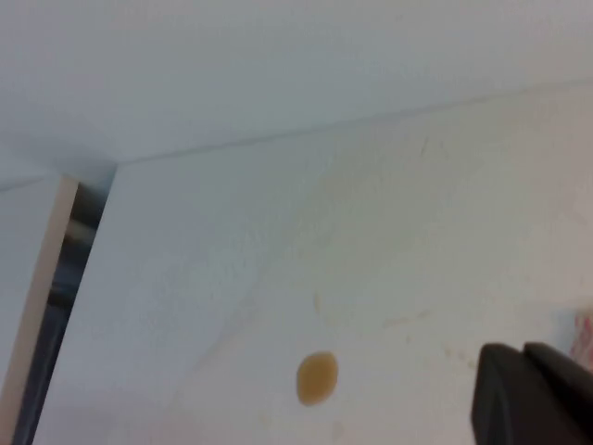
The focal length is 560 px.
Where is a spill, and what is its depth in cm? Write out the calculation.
Location: (318, 378)
Opposite edges: (317, 352), (317, 403)
Apparent span = 403 − 352 = 51 px
Actual span ≈ 4.3 cm
Depth = focal length × actual span / apparent span = 560 × 4.3 / 51 = 47.2 cm
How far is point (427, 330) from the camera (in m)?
0.45
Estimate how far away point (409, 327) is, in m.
0.46
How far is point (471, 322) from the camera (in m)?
0.43
